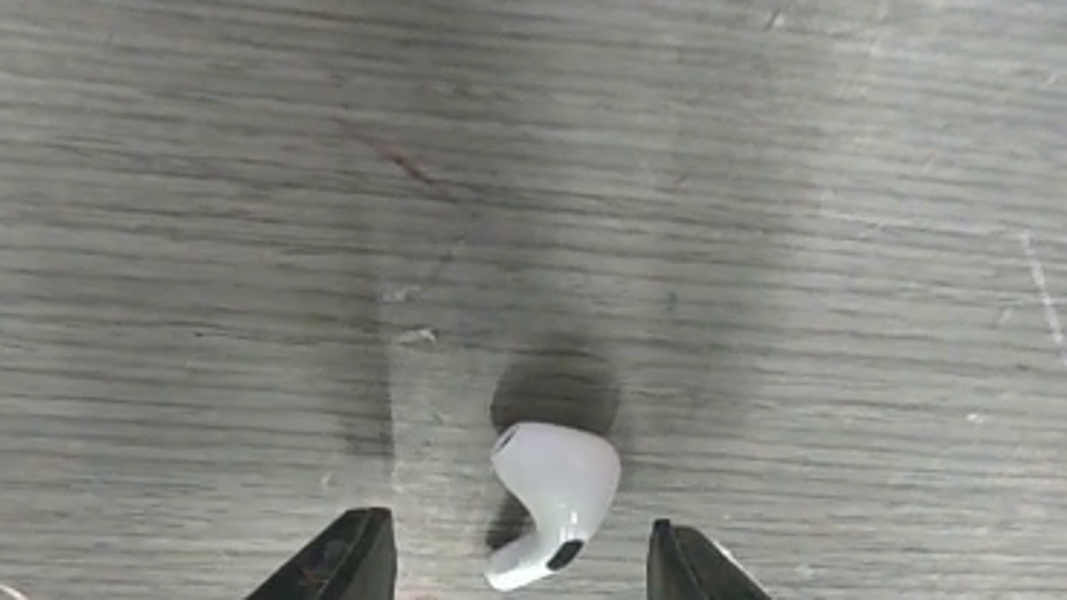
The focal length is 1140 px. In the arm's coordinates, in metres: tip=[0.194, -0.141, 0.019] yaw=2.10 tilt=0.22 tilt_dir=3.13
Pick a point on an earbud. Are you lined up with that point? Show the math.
Earbud: at (561, 473)
Going straight down, the gripper lands at: (510, 508)
Error right in the image ≈ 0.007 m
Error up in the image ≈ 0.008 m
Image right, in the arm's axes = (cos(yaw), sin(yaw)) = (cos(2.10), sin(2.10)) = (-0.505, 0.863)
Image up, in the arm's axes = (-sin(yaw), cos(yaw)) = (-0.863, -0.505)
Move = error right * image right + error up * image up = 0.007 * (-0.505, 0.863) + 0.008 * (-0.863, -0.505) = (-0.010, 0.002) m
New position = tip + move = (0.194, -0.141) + (-0.010, 0.002) = (0.184, -0.139) m
Length of the move = sqrt((-0.010)^2 + 0.002^2) = 0.010 m
Lined up (within 0.02 m)? 0.010 < 0.02, so yes
